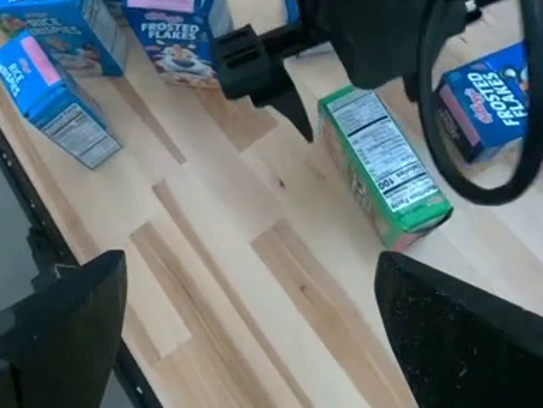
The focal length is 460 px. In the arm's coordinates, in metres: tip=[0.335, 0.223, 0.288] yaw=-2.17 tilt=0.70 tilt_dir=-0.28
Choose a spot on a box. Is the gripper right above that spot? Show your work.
Box: at (405, 204)
Spot straight below the gripper: (312, 317)
Offset right in the picture ~ 0.071 m
Offset up in the picture ~ 0.073 m
Picture right, in the arm's axes = (cos(yaw), sin(yaw)) = (cos(-2.17), sin(-2.17)) = (-0.564, -0.826)
Picture up, in the arm's axes = (-sin(yaw), cos(yaw)) = (0.826, -0.564)
Move = offset right * picture right + offset up * picture up = 0.071 * (-0.564, -0.826) + 0.073 * (0.826, -0.564) = (0.020, -0.100) m
Goal = tip + move = (0.335, 0.223) + (0.020, -0.100) = (0.355, 0.123) m
Distance to move = sqrt(0.020**2 + (-0.100)**2) = 0.102 m
Lined up (within 0.02 m)? 0.102 >= 0.02, so no
